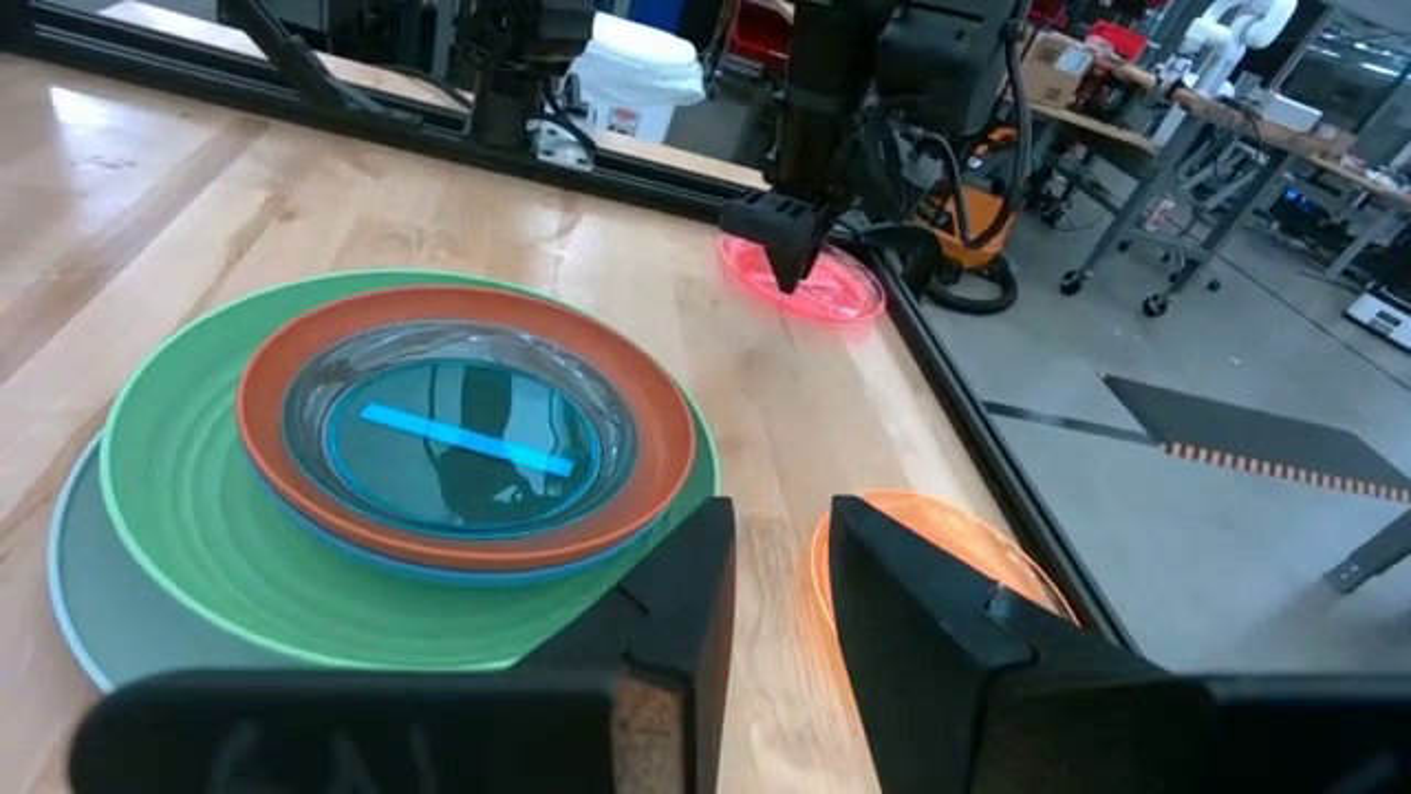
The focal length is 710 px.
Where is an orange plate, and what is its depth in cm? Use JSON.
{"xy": [468, 305], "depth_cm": 38.2}
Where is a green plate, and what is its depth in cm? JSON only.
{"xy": [217, 543], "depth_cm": 26.5}
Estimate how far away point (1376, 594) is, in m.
2.193
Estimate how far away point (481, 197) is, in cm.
58.1
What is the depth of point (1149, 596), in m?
1.862
